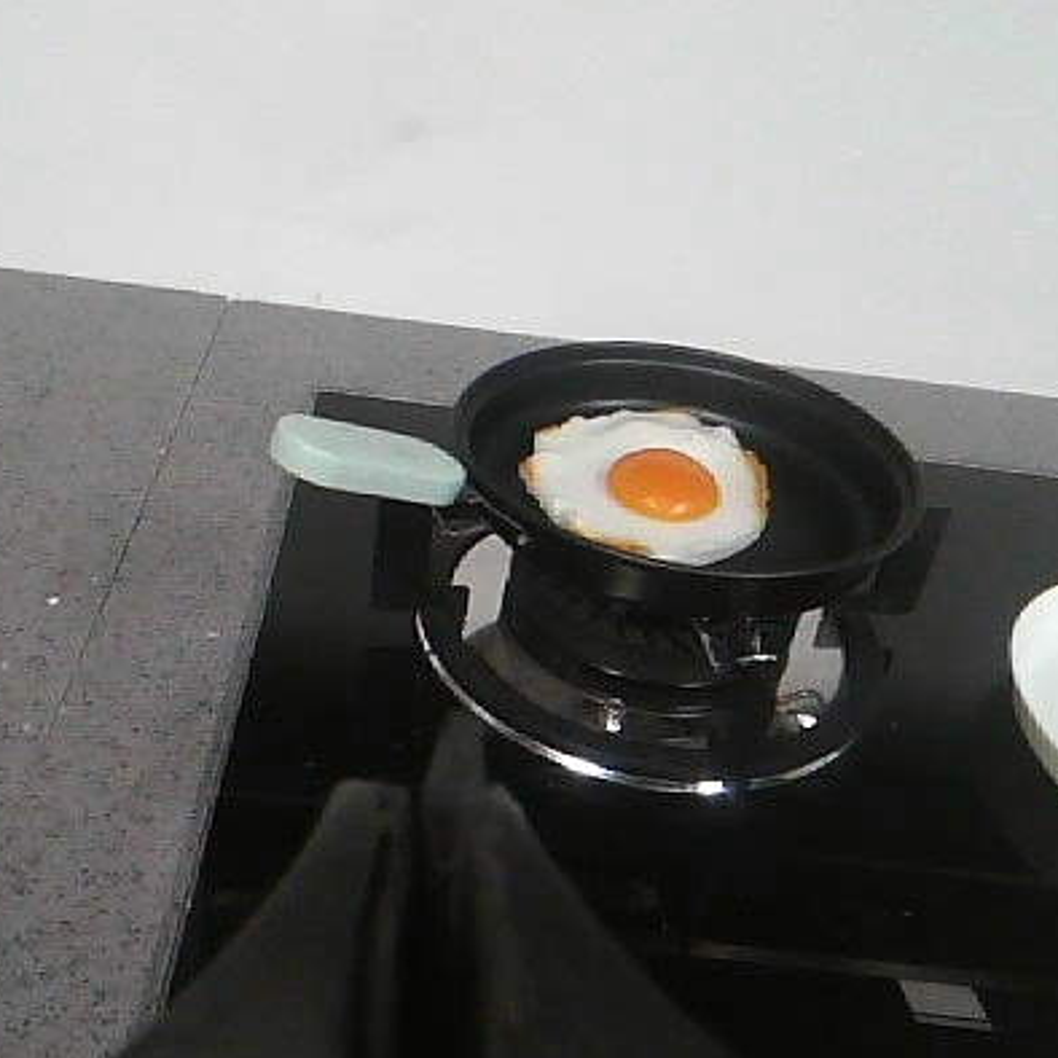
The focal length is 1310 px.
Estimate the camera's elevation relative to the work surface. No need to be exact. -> The lens's height over the work surface is 319 mm.
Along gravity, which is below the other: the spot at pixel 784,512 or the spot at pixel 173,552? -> Of the spot at pixel 784,512 and the spot at pixel 173,552, the spot at pixel 173,552 is lower.
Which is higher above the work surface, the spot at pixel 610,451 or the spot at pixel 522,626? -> Of the spot at pixel 610,451 and the spot at pixel 522,626, the spot at pixel 610,451 is higher.
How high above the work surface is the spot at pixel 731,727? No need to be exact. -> Measured up from the work surface, the spot at pixel 731,727 is at 18 mm.
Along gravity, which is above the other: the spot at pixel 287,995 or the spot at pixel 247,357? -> The one that's higher is the spot at pixel 287,995.
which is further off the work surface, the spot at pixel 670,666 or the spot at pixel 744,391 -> The one that's higher is the spot at pixel 744,391.
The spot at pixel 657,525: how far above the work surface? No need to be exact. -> Relative to the work surface, the height of the spot at pixel 657,525 is 78 mm.
